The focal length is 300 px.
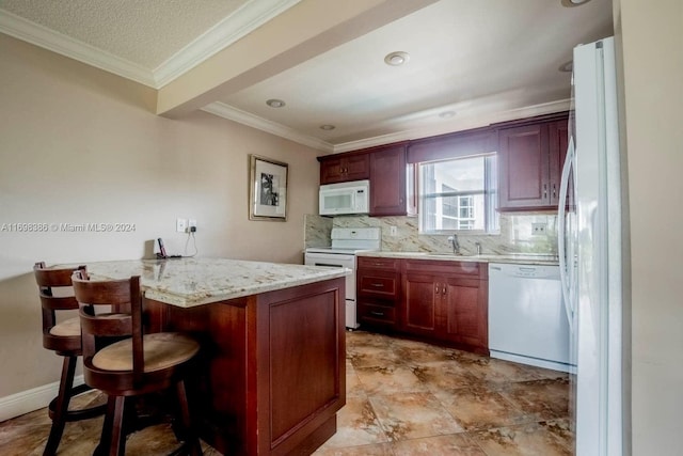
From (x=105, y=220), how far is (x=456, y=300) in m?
2.99

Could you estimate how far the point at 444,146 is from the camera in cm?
329

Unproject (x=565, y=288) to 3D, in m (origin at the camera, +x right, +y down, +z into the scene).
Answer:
(1.05, 0.29, 1.42)

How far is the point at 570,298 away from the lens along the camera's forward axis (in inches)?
54.5

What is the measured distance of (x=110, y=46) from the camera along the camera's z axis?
6.92 ft

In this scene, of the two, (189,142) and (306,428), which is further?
(189,142)

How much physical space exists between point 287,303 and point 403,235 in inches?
104

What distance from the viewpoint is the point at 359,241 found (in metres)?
4.10

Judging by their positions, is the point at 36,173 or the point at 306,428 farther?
the point at 36,173

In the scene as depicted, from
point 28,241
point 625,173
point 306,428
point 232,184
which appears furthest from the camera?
point 232,184

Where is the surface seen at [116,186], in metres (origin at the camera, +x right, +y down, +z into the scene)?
(-1.71, -0.32, 2.28)

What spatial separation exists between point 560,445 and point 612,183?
138cm

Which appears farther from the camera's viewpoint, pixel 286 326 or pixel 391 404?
pixel 391 404

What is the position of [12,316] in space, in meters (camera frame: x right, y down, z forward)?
(-2.04, 0.55, 1.86)

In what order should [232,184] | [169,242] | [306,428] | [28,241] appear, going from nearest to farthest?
[306,428]
[28,241]
[169,242]
[232,184]

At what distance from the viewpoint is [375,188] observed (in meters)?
3.69

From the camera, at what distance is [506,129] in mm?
2893

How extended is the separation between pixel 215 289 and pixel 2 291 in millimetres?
1791

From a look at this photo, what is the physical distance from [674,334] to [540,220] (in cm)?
227

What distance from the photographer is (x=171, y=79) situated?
2.41m

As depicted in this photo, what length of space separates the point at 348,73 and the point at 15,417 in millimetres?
3177

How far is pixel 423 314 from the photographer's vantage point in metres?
3.01

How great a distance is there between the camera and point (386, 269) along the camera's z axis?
3.24m
